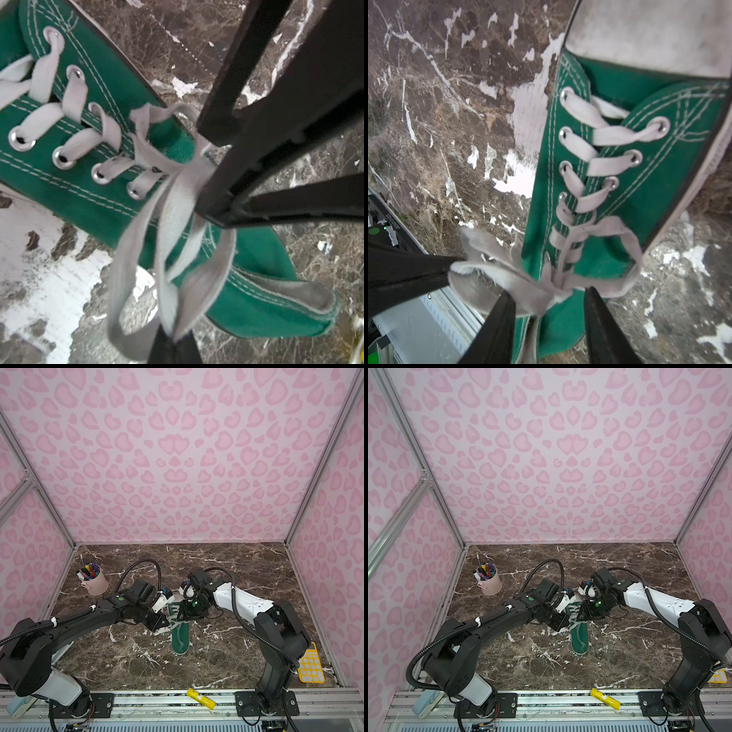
> What's the range from the camera to pixel (329, 312)? No need to be exact.
143 mm
> Distance from camera: which is greater, pixel (28, 235) or pixel (149, 155)?
pixel (28, 235)
> How far is pixel (171, 93) from me, looking through this camera? No need to be exact.
184 mm
